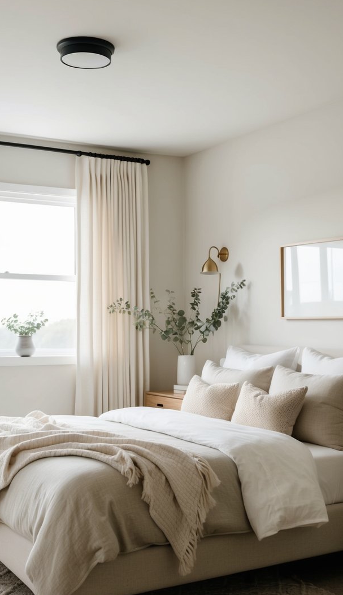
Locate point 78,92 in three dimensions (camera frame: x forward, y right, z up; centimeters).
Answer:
(437, -59, 129)

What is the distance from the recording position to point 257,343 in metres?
5.19

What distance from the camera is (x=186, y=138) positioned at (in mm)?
5539

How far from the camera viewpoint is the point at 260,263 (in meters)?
5.21

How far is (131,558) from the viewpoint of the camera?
2705 millimetres

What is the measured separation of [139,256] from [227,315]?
927 mm

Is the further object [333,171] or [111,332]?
[111,332]

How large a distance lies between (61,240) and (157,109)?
1.52 meters

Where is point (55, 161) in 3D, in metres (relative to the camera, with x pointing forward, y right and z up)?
(5.63, -0.95, 1.10)

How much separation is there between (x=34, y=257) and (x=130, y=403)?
4.70 feet

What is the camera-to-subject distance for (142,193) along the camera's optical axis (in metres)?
5.92

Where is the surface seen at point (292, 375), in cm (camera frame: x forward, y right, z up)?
(400, 71, -46)

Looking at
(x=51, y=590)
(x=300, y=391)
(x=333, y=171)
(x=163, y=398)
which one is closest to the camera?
(x=51, y=590)

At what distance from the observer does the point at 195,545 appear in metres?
2.80

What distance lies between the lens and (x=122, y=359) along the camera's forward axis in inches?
224

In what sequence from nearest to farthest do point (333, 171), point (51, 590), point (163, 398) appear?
point (51, 590)
point (333, 171)
point (163, 398)

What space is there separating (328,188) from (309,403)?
1602mm

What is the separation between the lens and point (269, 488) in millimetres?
3040

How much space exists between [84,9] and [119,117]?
5.51 feet

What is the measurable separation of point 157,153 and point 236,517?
151 inches

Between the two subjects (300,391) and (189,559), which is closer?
(189,559)

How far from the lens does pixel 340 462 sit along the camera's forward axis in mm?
3420

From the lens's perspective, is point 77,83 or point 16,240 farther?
point 16,240
